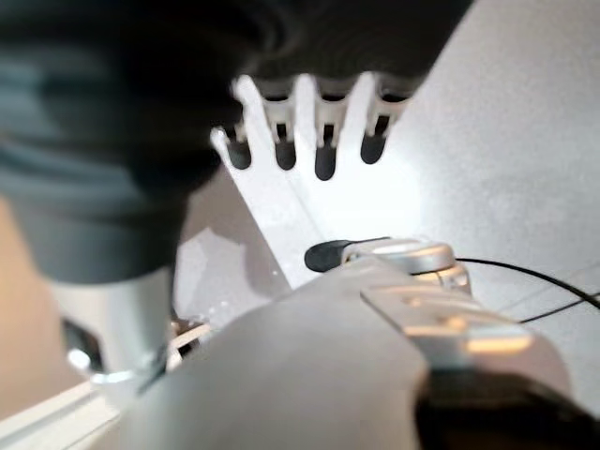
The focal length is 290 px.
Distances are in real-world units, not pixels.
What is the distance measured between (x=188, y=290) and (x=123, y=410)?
641mm

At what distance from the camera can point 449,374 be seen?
9.0 centimetres

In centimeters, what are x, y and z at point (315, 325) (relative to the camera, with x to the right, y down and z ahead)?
(1.1, 3.1, 10.7)

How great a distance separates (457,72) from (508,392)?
627 millimetres

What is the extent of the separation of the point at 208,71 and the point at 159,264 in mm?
43

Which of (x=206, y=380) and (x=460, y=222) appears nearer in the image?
(x=206, y=380)

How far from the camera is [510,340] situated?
120 mm

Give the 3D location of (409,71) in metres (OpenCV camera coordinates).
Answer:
(0.036, -0.048, 0.086)

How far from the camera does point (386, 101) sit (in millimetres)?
128

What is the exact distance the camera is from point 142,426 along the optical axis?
0.234 ft

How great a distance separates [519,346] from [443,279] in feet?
0.290

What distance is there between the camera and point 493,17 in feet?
1.708

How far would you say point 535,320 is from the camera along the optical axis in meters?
0.525

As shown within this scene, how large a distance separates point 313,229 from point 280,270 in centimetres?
11.9

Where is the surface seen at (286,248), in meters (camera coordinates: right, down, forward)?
(0.001, 0.021, 0.659)

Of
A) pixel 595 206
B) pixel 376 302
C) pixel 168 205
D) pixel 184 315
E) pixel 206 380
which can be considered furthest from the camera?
pixel 184 315

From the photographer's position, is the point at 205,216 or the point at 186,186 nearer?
the point at 186,186

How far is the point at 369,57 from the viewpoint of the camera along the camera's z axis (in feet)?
0.253

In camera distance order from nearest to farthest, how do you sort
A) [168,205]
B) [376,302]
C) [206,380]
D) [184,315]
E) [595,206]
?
1. [168,205]
2. [206,380]
3. [376,302]
4. [595,206]
5. [184,315]

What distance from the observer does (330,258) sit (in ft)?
1.939

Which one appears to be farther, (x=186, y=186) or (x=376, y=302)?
(x=376, y=302)

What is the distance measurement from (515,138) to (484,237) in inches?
7.15

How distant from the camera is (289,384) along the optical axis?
82 mm
